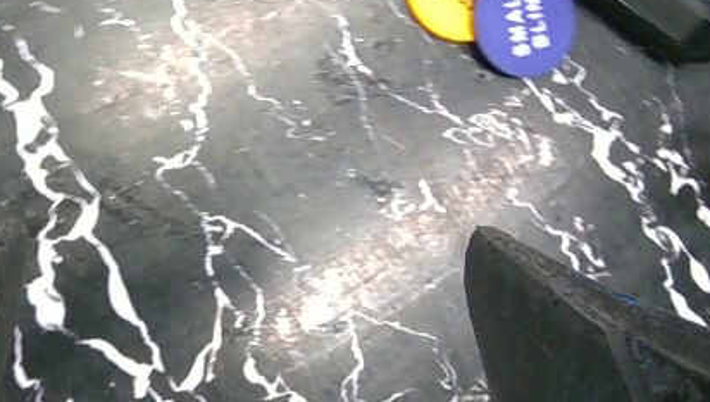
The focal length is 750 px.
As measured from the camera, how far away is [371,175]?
12.30 inches

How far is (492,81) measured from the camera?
1.065 feet

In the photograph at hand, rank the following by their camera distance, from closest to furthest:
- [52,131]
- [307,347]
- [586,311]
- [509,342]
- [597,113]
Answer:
[586,311]
[509,342]
[52,131]
[307,347]
[597,113]

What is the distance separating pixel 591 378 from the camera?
101mm

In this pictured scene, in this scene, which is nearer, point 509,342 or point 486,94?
point 509,342

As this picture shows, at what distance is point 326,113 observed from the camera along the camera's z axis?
307mm

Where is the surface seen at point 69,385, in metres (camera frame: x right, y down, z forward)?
(-0.111, 0.072, 0.284)

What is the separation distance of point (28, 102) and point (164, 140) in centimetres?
5.5

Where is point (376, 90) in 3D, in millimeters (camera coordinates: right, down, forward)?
(8, -46, 312)

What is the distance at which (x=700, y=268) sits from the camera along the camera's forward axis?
0.350 meters

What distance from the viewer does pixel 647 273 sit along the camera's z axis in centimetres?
34.4

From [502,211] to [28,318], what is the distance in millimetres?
198

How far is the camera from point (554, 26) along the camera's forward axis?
32.5cm

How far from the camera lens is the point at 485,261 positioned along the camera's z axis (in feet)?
0.466

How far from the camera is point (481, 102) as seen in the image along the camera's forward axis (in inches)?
12.75

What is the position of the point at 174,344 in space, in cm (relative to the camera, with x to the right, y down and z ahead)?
(-7.2, 5.7, 29.4)

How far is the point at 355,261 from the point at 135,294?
90mm

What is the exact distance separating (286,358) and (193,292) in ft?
0.151

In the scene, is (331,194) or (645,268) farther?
(645,268)

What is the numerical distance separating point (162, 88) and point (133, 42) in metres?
0.022

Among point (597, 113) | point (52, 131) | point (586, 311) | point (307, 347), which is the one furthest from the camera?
point (597, 113)

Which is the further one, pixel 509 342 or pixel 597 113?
pixel 597 113

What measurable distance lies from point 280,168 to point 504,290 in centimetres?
18.2
